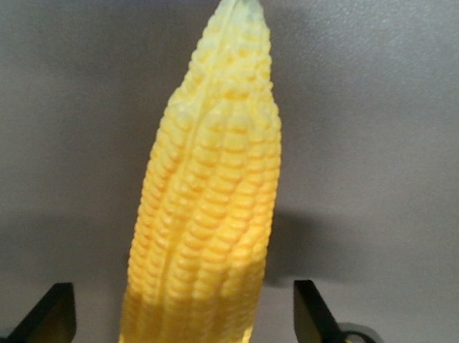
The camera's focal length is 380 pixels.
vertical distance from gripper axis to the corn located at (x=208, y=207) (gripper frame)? Jog 5.0 centimetres up.
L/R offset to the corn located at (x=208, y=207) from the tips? Looks like 1.0 centimetres right.
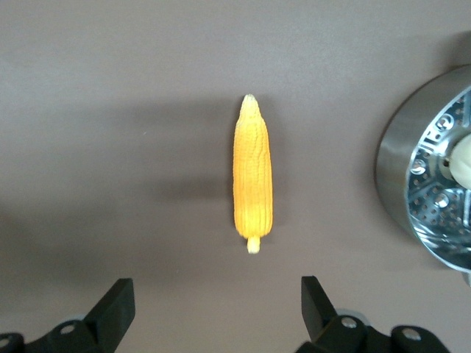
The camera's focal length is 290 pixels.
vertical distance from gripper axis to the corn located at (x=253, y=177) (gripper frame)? Jog 3.9 centimetres up.
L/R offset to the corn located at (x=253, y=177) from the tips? Looks like 3.2 centimetres right.
